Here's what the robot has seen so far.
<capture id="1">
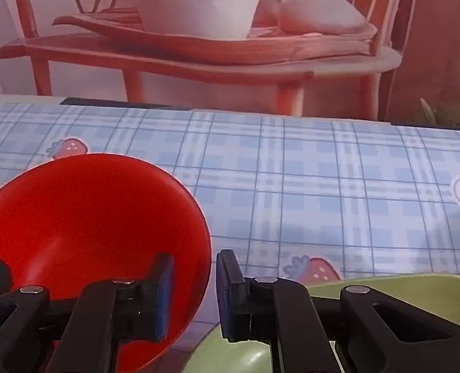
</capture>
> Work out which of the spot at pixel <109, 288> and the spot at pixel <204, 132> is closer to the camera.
spot at pixel <109, 288>
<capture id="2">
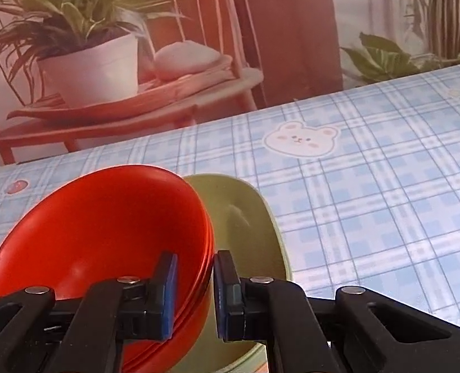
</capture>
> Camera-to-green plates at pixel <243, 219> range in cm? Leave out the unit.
25.4
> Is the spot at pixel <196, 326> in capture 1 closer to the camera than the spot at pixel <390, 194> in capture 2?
Yes.
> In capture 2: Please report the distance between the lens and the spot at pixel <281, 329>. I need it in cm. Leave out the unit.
7.6
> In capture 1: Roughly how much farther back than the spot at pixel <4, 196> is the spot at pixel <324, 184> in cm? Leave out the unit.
6.6
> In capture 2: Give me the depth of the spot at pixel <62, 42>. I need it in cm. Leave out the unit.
49.5
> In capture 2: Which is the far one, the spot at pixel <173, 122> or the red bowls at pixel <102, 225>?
spot at pixel <173, 122>
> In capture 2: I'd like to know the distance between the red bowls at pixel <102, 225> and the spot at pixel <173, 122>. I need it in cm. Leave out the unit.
40.1
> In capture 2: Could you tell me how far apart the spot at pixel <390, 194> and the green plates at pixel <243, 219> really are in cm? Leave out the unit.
11.0
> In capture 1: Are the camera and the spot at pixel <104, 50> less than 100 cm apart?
Yes.
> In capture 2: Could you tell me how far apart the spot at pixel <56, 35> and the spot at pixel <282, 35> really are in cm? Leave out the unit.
29.7
